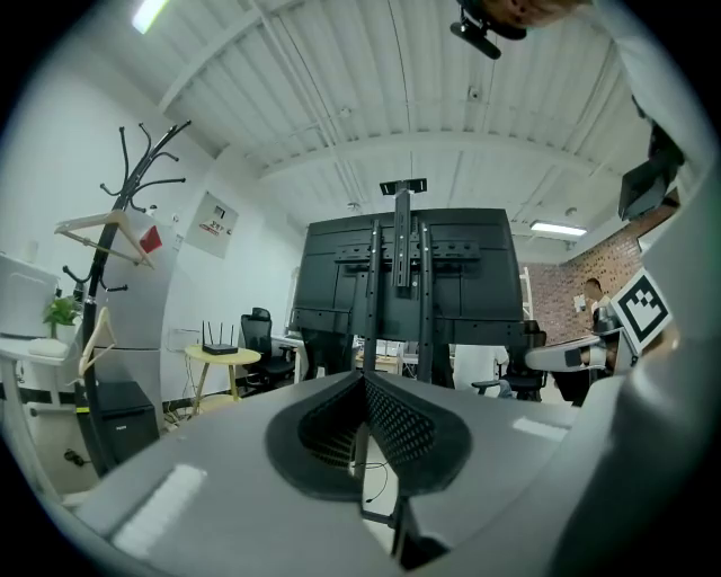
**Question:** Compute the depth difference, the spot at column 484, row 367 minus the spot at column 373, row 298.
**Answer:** 52.5 centimeters farther.

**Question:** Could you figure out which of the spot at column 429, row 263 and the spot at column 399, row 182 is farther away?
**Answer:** The spot at column 399, row 182, it's more distant.

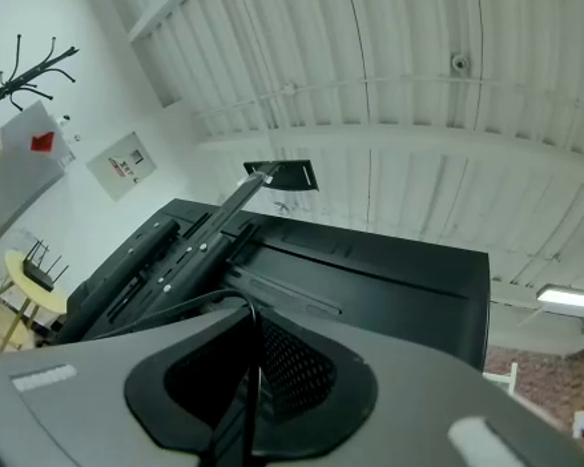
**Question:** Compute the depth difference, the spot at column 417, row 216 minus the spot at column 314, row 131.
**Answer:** 26.7 centimeters farther.

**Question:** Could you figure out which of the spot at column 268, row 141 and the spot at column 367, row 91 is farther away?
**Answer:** The spot at column 268, row 141, it's more distant.

